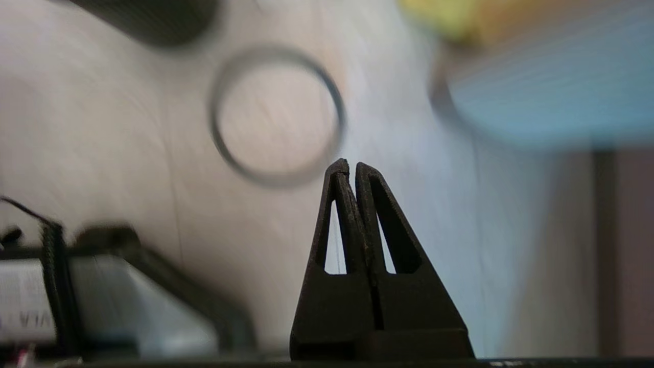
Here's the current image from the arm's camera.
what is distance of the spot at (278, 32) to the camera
It's 24.0 in away.

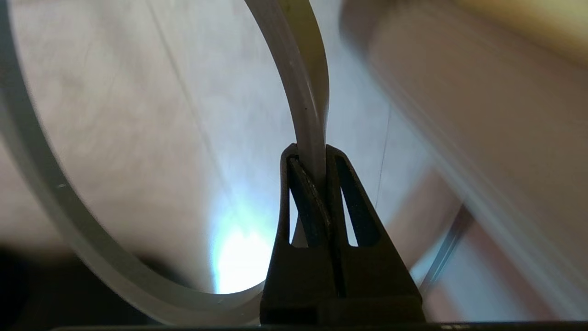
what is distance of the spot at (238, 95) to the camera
It's 16.0 in away.

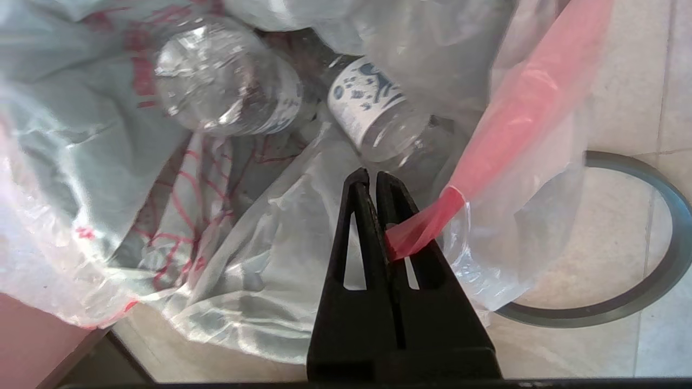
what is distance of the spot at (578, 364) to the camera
It's 20.4 in away.

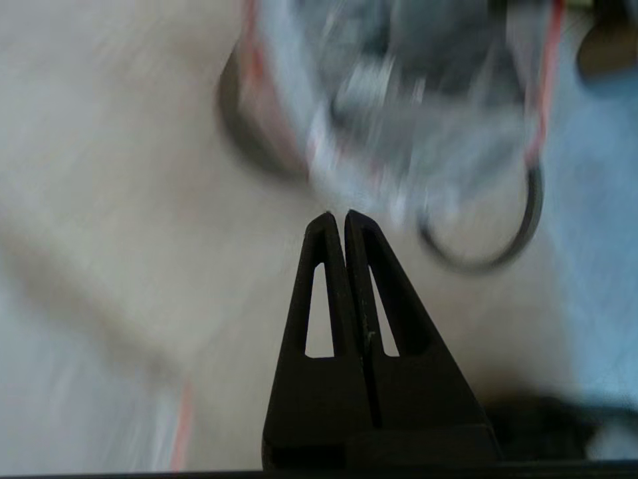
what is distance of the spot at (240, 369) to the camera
It's 22.7 in away.

